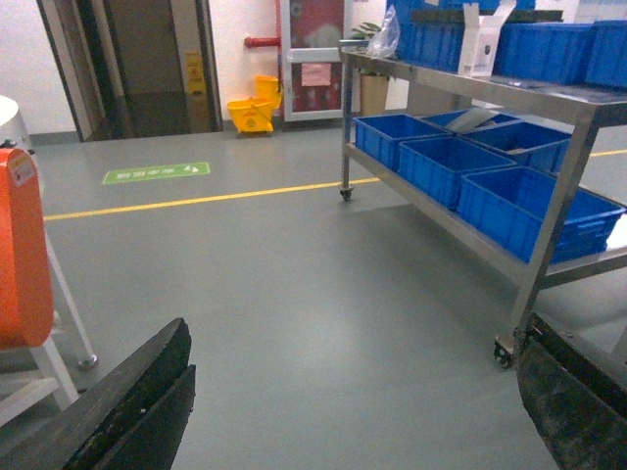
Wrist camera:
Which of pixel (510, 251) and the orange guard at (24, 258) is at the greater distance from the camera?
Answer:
pixel (510, 251)
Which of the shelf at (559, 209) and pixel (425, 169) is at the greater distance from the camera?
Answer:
pixel (425, 169)
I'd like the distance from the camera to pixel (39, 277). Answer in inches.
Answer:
36.0
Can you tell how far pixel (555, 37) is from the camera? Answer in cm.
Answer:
126.7
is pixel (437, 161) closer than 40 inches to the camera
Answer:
No.
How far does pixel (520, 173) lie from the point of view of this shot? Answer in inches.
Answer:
62.2
